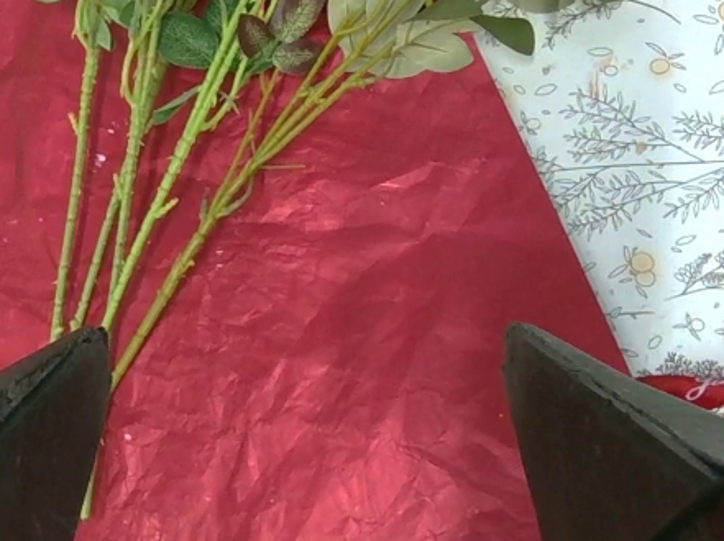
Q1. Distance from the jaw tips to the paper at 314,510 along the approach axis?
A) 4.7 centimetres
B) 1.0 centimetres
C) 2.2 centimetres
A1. A

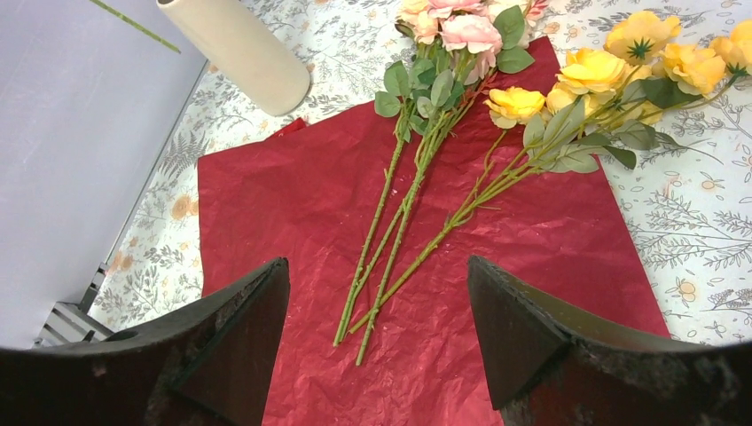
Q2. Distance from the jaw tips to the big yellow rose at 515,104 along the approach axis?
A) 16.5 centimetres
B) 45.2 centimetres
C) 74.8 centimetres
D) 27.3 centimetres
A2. D

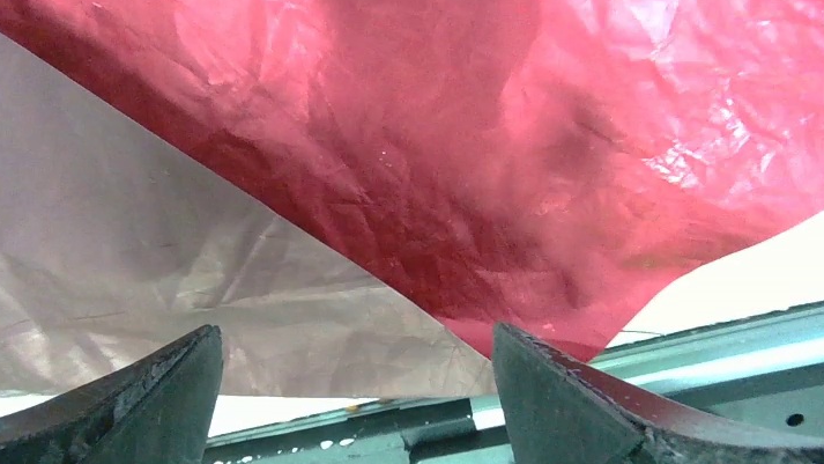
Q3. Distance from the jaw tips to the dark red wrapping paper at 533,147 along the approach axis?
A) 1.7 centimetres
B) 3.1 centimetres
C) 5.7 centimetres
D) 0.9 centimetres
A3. C

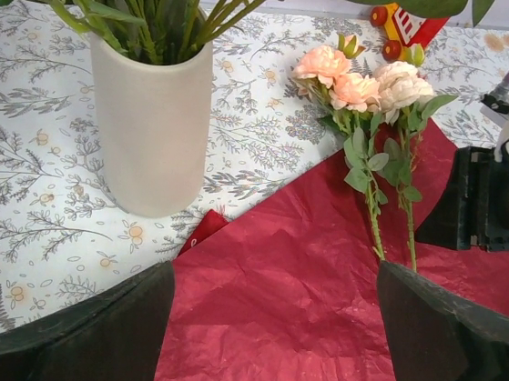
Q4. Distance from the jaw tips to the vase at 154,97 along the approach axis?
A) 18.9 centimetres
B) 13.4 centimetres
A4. B

